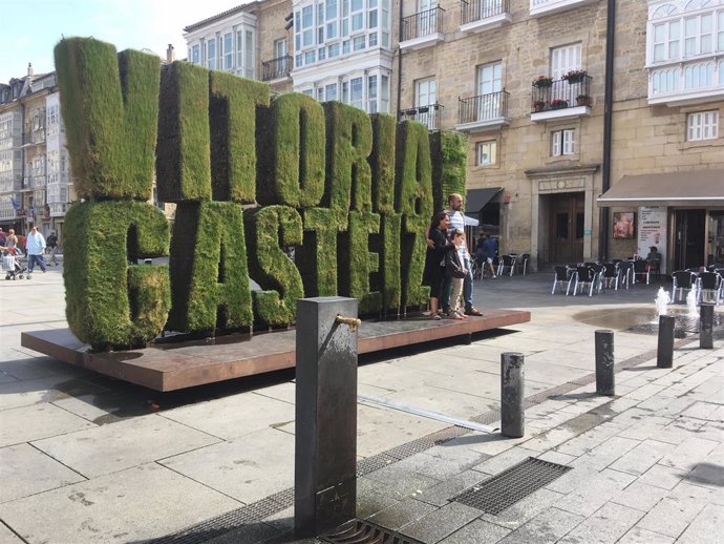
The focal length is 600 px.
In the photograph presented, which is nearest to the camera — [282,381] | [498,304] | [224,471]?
[224,471]

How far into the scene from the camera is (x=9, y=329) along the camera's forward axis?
9320 mm

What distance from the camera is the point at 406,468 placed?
12.9ft

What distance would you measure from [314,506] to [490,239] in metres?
19.2

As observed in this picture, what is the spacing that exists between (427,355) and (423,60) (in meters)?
21.0

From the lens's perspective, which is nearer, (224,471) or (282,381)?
(224,471)

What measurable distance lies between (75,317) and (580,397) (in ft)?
16.2

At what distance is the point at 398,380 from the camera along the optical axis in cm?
641

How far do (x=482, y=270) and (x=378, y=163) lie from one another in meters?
13.0

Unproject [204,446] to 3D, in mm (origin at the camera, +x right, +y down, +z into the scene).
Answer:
(-1134, 1255, 4289)

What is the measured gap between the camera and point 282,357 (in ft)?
19.4

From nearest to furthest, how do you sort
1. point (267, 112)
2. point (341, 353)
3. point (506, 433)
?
point (341, 353) < point (506, 433) < point (267, 112)

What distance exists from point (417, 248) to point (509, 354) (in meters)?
4.71

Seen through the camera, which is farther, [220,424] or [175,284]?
[175,284]

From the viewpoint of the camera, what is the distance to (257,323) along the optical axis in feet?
23.8

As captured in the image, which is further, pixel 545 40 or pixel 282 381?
pixel 545 40

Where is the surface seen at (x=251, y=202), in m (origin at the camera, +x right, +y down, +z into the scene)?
(-1.31, -0.83, 7.07)

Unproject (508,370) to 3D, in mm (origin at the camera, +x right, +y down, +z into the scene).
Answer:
(1138, 763, 4645)

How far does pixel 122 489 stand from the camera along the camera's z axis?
3537 mm

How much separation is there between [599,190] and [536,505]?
19731mm

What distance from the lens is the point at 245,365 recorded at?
219 inches

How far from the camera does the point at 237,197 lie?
6867mm

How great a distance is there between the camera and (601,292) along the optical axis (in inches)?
645
